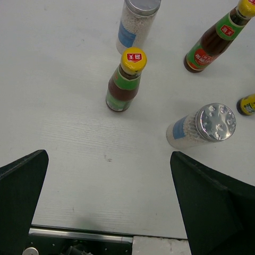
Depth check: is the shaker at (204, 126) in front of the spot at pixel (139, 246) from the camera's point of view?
Yes
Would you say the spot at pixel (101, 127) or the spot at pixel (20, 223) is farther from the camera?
That would be the spot at pixel (101, 127).
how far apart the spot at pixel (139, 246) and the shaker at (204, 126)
roughly 26.5 cm
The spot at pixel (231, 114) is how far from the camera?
That's 31.1 cm.
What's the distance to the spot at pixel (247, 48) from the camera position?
51.4 cm, roughly.
